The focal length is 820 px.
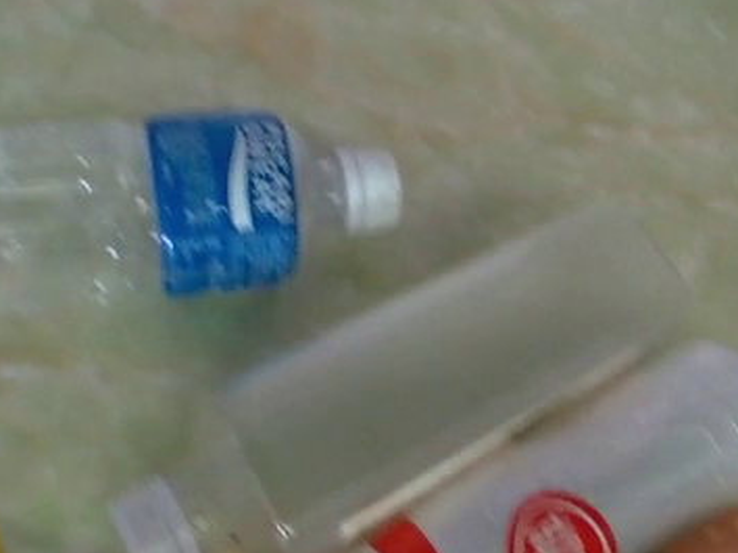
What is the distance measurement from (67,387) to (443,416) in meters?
0.131

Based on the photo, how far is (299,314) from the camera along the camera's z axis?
12.54 inches

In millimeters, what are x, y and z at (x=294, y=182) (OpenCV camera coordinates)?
(-25, -32, 274)

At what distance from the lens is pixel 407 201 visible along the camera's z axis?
35.2cm

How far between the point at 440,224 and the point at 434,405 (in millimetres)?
112

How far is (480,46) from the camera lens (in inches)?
15.88

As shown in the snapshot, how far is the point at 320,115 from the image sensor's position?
365 millimetres

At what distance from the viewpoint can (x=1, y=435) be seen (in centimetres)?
27.7

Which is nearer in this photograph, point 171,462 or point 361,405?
point 361,405

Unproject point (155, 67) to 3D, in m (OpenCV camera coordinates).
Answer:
(-0.094, -0.092, 0.359)

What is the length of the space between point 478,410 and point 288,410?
61 millimetres

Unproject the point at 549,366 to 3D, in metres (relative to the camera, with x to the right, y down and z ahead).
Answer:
(0.061, 0.030, 0.275)

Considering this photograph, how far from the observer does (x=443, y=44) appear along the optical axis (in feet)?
1.310

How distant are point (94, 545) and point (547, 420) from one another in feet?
0.499

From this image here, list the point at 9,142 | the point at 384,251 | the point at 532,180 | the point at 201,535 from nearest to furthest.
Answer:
the point at 201,535
the point at 9,142
the point at 384,251
the point at 532,180

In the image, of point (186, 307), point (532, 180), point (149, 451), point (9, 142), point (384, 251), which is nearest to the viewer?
point (9, 142)

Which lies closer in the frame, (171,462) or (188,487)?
(188,487)

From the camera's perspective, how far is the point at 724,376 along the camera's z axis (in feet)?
0.915

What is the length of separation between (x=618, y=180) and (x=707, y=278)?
0.198 ft

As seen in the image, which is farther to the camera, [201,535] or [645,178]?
[645,178]

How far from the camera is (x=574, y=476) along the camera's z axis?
0.255 metres

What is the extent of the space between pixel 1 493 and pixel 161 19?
0.215 metres

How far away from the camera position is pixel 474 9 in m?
0.416
